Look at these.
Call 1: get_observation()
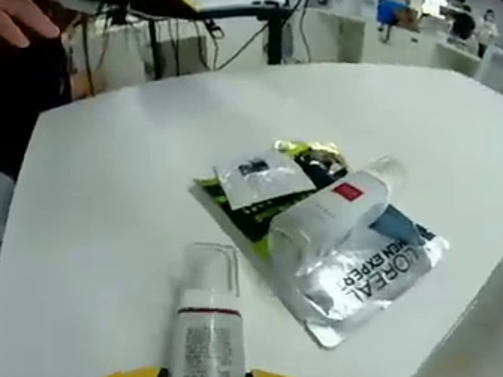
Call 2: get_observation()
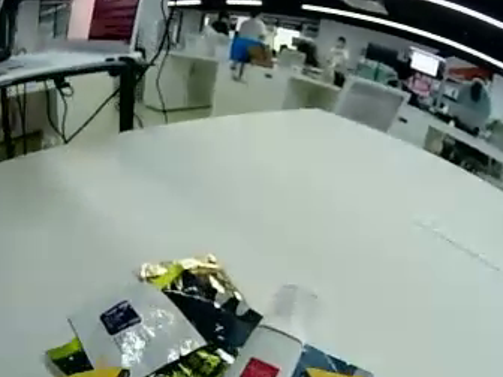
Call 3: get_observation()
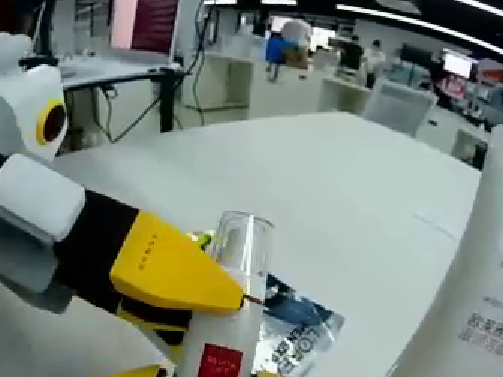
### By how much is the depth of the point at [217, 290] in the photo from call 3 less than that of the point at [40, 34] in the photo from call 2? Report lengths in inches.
138.3

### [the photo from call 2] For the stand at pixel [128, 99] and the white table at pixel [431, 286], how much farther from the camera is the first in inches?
15.6

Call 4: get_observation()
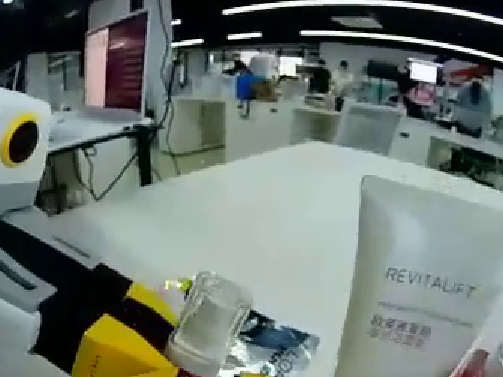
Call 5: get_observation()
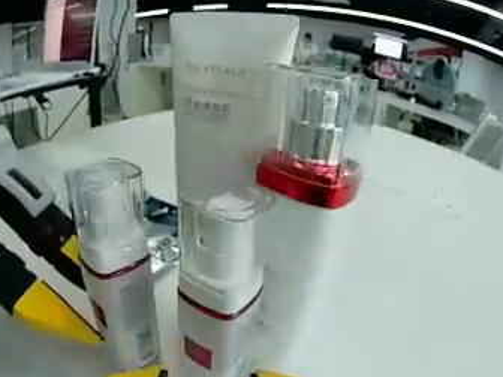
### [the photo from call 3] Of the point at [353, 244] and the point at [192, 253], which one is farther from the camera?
point at [353, 244]

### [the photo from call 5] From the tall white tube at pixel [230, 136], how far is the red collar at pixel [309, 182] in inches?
1.8

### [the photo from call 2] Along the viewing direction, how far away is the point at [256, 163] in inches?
18.2

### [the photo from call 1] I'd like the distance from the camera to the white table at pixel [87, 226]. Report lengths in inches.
8.0

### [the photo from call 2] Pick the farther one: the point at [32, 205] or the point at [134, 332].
point at [32, 205]

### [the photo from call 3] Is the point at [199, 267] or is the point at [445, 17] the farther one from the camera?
point at [445, 17]

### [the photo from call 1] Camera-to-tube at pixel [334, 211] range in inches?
6.6

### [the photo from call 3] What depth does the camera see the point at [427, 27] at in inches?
165.4

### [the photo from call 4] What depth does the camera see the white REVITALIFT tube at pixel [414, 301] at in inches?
3.5

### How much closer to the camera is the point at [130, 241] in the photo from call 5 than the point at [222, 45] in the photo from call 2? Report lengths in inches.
109.6

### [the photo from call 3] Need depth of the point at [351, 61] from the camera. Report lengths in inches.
184.7

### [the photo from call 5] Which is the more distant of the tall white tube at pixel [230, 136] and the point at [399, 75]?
point at [399, 75]

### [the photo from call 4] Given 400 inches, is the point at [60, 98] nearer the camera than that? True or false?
True.

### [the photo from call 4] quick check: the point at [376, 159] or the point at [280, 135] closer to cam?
point at [376, 159]

